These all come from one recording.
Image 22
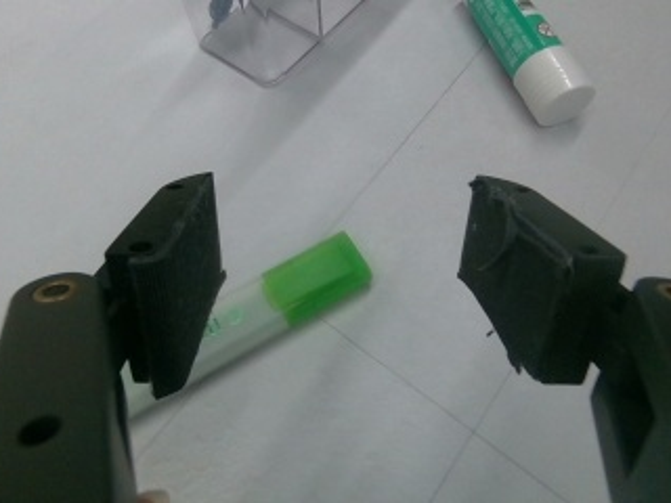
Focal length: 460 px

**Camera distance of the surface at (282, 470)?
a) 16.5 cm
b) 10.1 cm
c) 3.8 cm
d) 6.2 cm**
a

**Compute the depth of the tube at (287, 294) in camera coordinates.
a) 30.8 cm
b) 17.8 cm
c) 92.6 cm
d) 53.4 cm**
b

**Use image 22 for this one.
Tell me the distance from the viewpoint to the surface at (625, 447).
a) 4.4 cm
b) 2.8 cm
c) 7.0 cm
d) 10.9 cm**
c

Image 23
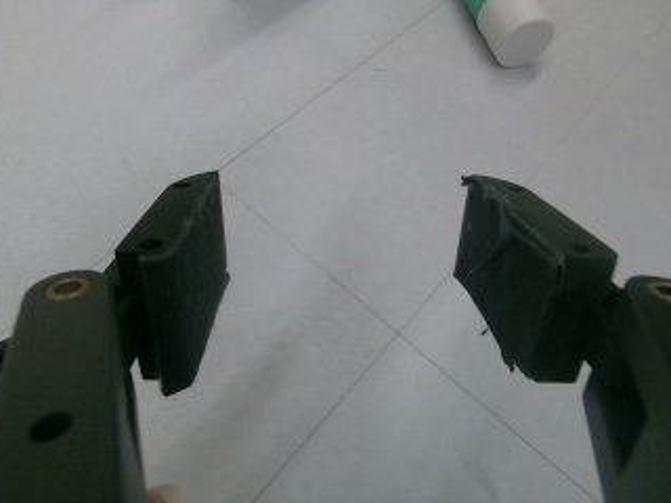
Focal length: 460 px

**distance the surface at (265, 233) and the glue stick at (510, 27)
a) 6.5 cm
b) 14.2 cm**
b

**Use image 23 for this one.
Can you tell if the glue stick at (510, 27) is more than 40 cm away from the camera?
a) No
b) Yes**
a

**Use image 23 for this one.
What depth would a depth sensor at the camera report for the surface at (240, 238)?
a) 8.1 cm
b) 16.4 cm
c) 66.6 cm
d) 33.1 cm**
b

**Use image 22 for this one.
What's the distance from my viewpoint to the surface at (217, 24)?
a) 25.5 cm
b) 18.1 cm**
a

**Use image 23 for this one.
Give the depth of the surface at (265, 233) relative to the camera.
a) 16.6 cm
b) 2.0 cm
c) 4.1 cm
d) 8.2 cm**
a

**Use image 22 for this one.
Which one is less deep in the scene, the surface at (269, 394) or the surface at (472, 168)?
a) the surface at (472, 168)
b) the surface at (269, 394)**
b

